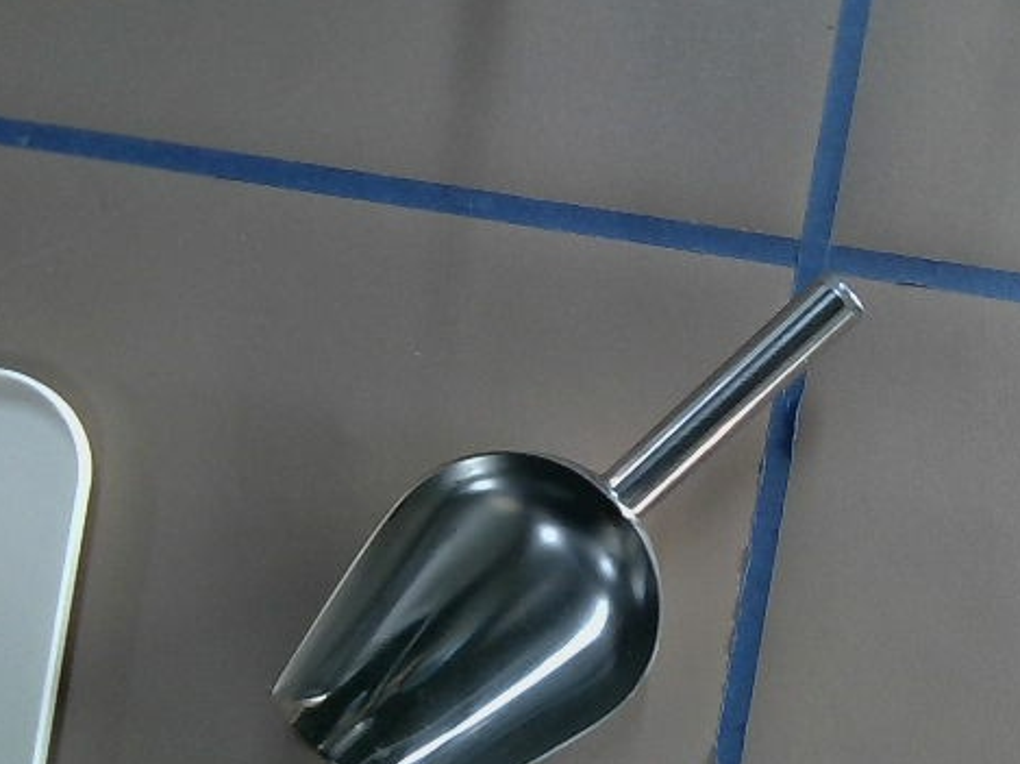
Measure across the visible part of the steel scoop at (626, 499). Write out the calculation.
Physical span ≈ 23.4 cm
Opposite edges: (329, 759), (856, 298)
Span in pixels = √((856 − 329)² + (759 − 298)²) = 700 px
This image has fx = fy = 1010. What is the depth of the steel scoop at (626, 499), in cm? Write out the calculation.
Depth = focal length × physical span ÷ span in pixels = 1010 × 23.4 ÷ 700 = 33.8 cm
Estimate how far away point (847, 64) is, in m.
0.357
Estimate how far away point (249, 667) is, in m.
0.368
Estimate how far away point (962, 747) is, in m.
0.361
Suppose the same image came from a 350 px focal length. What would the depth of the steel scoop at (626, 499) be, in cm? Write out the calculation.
Depth = focal length × physical span ÷ span in pixels = 350 × 23.4 ÷ 700 = 11.7 cm
